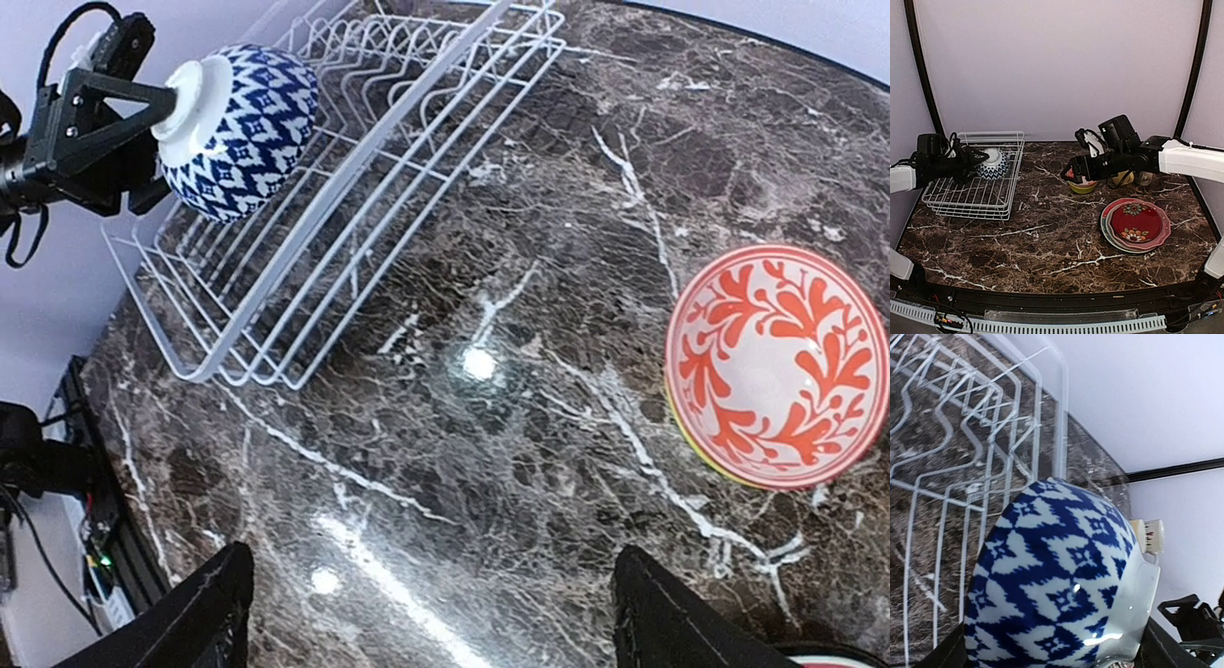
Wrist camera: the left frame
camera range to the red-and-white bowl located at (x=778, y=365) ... 20.6 cm
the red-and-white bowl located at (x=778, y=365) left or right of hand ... right
